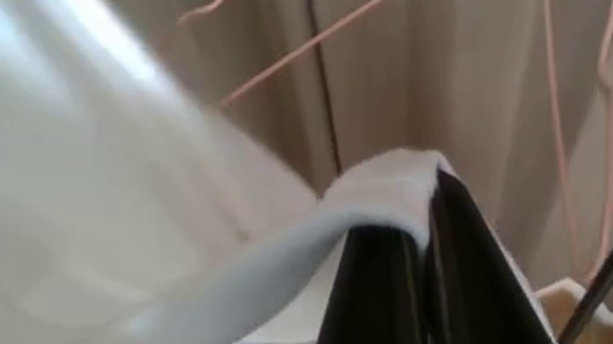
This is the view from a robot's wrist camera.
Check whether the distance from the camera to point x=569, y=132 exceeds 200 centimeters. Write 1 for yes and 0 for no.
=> 0
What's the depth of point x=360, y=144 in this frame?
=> 101.7 centimeters
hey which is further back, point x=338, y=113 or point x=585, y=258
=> point x=585, y=258
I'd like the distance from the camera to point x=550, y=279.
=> 124.7 centimeters
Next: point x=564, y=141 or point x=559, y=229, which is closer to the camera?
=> point x=564, y=141
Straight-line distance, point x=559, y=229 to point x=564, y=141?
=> 25.8 centimeters
